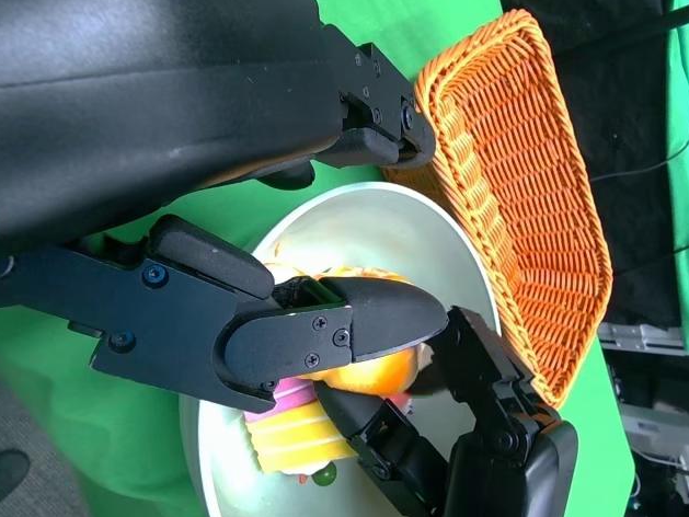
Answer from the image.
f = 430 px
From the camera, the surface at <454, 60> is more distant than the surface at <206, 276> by seventeen centimetres.
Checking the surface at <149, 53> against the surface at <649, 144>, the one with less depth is the surface at <149, 53>.
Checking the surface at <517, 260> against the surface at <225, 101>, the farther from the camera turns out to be the surface at <517, 260>.
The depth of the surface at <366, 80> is fourteen centimetres.
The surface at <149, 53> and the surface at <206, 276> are five centimetres apart.
